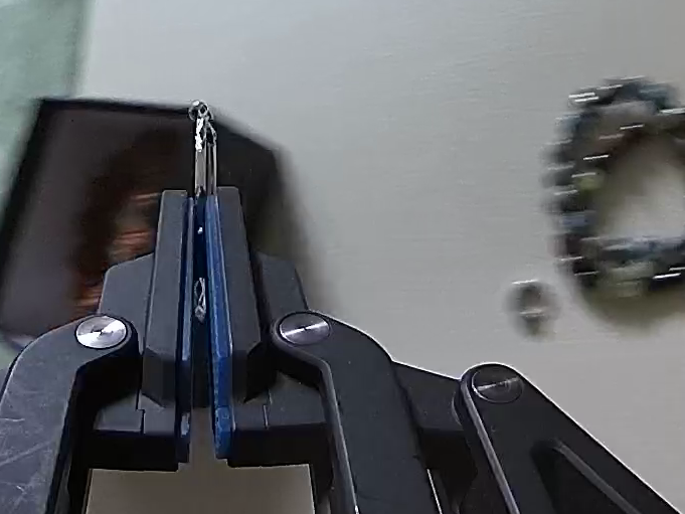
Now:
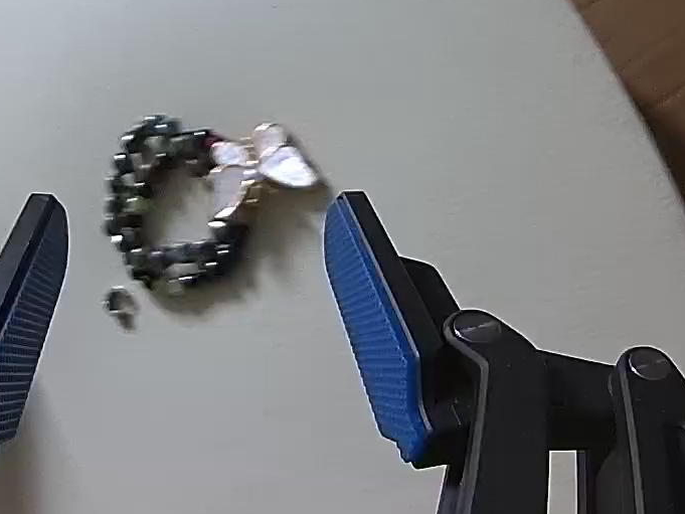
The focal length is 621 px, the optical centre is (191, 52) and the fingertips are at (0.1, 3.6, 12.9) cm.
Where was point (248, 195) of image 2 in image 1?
out of view
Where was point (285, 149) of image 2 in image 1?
out of view
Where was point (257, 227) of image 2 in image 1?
out of view
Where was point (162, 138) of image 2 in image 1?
[645, 106]
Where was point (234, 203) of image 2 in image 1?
out of view
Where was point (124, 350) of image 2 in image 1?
[524, 362]
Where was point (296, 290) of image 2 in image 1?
out of view
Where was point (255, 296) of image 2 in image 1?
out of view
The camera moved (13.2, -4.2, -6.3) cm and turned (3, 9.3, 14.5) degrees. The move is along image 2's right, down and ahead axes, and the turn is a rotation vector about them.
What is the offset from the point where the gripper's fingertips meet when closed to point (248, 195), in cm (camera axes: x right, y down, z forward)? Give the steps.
In image 1: out of view, so can't triangulate
Estimated depth ≈ 21.7 cm
Right of the camera = (x − centre x) × depth ÷ focal length = (248 − 191) × 21.7 ÷ 621 = 2.0 cm
Down from the camera = (y − centre y) × depth ÷ focal length = (195 − 52) × 21.7 ÷ 621 = 5.0 cm
From the fingertips = (right, down, depth) − fingertips = (2.0, 5.0, 21.7) − (0.1, 3.6, 12.9) = (1.9, 1.4, 8.8) cm
Between the fingers? no
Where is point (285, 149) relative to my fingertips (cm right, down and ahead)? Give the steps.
In image 1: out of view, so can't triangulate
Estimated depth ≈ 21.7 cm
Right of the camera = (x − centre x) × depth ÷ focal length = (285 − 191) × 21.7 ÷ 621 = 3.3 cm
Down from the camera = (y − centre y) × depth ÷ focal length = (149 − 52) × 21.7 ÷ 621 = 3.4 cm
From the fingertips = (right, down, depth) − fingertips = (3.3, 3.4, 21.7) − (0.1, 3.6, 12.9) = (3.2, -0.2, 8.8) cm
Between the fingers? no
